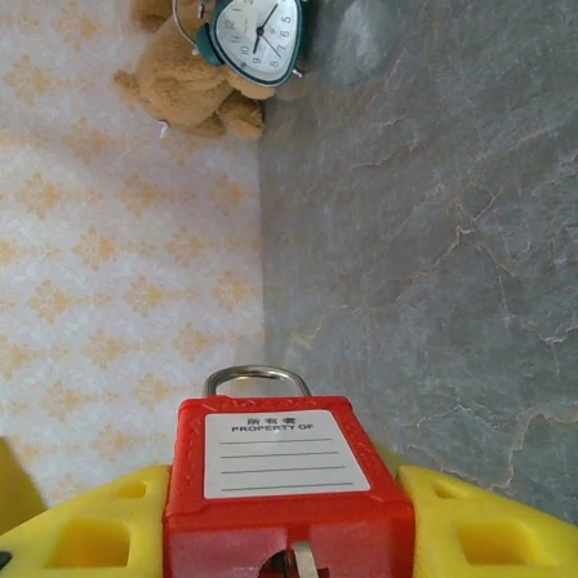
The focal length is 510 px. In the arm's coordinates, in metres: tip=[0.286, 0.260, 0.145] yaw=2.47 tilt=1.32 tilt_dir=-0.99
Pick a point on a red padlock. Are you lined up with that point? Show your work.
Red padlock: at (288, 445)
Where the gripper would land if lowered vertically: right of the image
Gap right in the image ≈ 0.002 m
Gap up in the image ≈ 0.010 m
Image right, in the arm's axes = (cos(yaw), sin(yaw)) = (cos(2.47), sin(2.47)) = (-0.783, 0.622)
Image up, in the arm's axes = (-sin(yaw), cos(yaw)) = (-0.622, -0.783)
Move = gap right × image right + gap up × image up = 0.002 × (-0.783, 0.622) + 0.010 × (-0.622, -0.783) = (-0.008, -0.007) m
Goal = tip + move = (0.286, 0.260) + (-0.008, -0.007) = (0.278, 0.253) m
Distance to move = √((-0.008)² + (-0.007)²) = 0.011 m
Lined up (within 0.02 m)? 0.011 < 0.02, so yes
